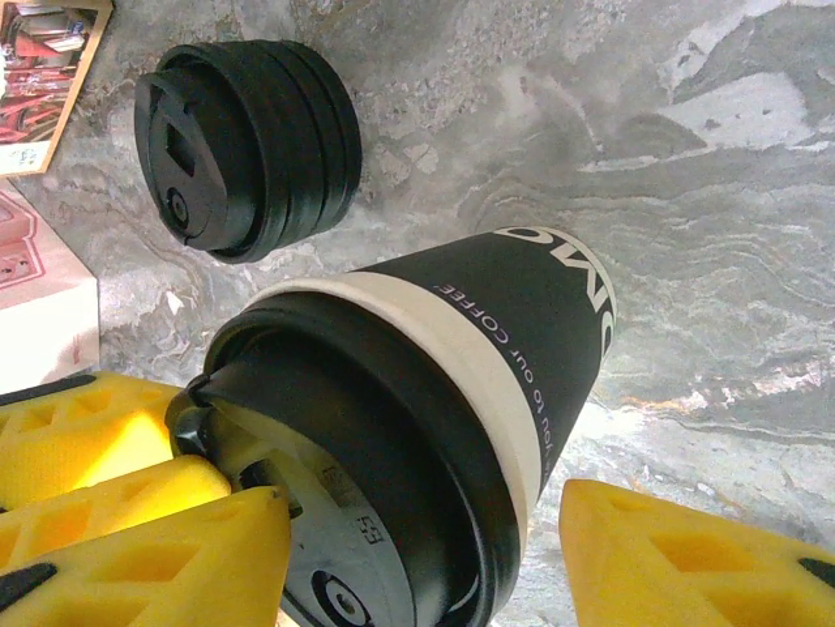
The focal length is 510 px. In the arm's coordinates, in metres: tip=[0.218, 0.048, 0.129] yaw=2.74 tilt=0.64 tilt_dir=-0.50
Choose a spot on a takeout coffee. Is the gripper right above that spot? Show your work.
Takeout coffee: at (444, 354)
Spot straight below the gripper: (425, 507)
Gap right in the picture: about -0.006 m (measured in the arm's xy plane; from this camera angle, the point appears right of the landing spot)
Gap up in the picture: about 0.024 m
Picture right, in the arm's axes = (cos(yaw), sin(yaw)) = (cos(2.74), sin(2.74)) = (-0.920, 0.391)
Picture up, in the arm's axes = (-sin(yaw), cos(yaw)) = (-0.391, -0.920)
Move = gap right * picture right + gap up * picture up = -0.006 * (-0.920, 0.391) + 0.024 * (-0.391, -0.920) = (-0.004, -0.024) m
New position = tip + move = (0.218, 0.048) + (-0.004, -0.024) = (0.214, 0.024) m
Length of the move = sqrt((-0.004)^2 + (-0.024)^2) = 0.024 m
Lined up (within 0.02 m)? 0.024 >= 0.02, so no
